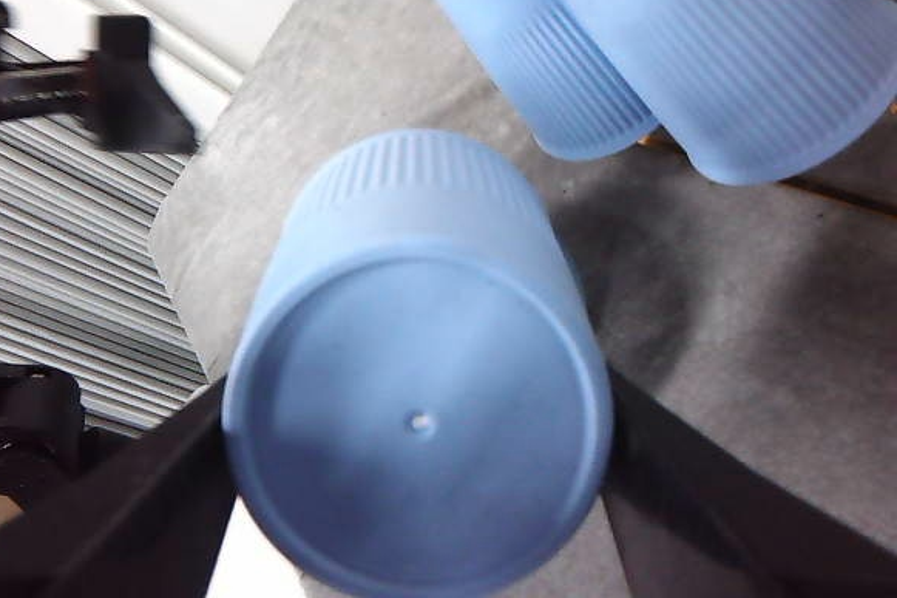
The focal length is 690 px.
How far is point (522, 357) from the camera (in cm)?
9.7
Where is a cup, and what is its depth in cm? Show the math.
Position in the image: (419, 411)
Endpoints: (225, 435), (584, 310)
Apparent size = sqrt((584 - 225)**2 + (435 - 310)**2) = 380 px
Real size ~ 5.4 cm
Depth = focal length * real size / apparent size = 690 * 5.4 / 380 = 9.8 cm
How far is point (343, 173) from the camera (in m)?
0.13
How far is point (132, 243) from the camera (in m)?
1.66
